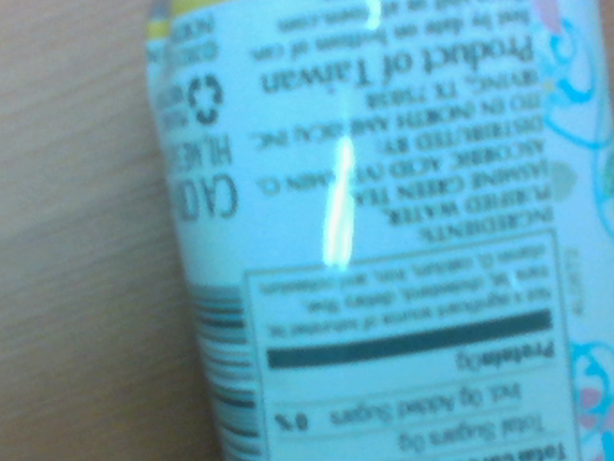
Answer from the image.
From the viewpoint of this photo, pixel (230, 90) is 10.7cm away.
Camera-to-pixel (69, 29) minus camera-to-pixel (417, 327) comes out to 4.5cm.
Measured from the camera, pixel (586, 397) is 11.1cm away.
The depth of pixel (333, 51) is 10.5cm.
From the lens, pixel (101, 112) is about 15.2cm away.
